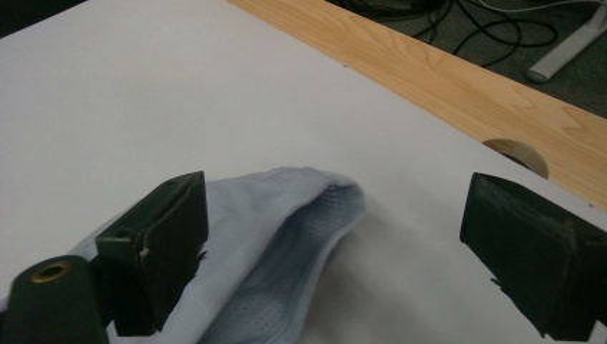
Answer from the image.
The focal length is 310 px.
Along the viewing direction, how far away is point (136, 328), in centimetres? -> Roughly 6.4 centimetres.
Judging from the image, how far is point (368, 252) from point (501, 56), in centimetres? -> roughly 136.1 centimetres
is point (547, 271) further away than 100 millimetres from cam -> no
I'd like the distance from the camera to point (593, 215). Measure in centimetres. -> Approximately 18.1 centimetres.
